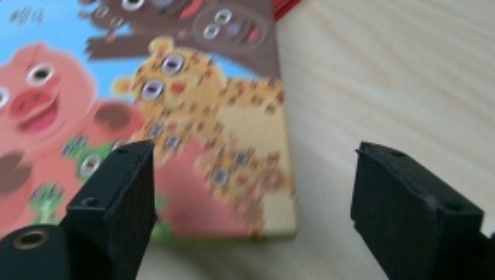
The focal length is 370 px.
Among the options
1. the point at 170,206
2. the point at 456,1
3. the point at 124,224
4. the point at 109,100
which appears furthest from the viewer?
the point at 456,1

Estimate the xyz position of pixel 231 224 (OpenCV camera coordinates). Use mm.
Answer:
(-5, 26, 114)

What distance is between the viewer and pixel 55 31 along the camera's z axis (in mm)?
147

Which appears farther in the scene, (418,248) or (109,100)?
(109,100)

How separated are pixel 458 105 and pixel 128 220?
6.09 inches

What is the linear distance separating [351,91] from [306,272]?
0.084 meters

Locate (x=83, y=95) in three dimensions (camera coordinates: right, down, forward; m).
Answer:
(-0.060, -0.016, 0.132)

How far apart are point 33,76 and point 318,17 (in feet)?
0.458

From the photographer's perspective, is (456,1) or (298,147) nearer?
(298,147)

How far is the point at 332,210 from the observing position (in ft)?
0.476

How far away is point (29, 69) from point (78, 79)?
0.021 meters

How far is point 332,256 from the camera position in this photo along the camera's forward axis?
5.36 inches

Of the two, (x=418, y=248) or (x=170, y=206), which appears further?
(x=170, y=206)

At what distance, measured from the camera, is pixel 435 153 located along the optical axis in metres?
0.158

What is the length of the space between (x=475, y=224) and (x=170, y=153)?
8.6cm

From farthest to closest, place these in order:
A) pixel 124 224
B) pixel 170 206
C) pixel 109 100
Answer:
1. pixel 109 100
2. pixel 170 206
3. pixel 124 224

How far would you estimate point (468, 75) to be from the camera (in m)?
0.179

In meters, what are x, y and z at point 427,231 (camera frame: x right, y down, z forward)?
(0.033, 0.017, 0.071)

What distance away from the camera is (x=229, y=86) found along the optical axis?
13.7cm

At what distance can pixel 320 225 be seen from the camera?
14.2 cm

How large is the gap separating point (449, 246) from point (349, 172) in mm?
85

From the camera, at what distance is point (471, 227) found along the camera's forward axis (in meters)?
0.068

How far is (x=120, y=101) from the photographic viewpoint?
13.2cm
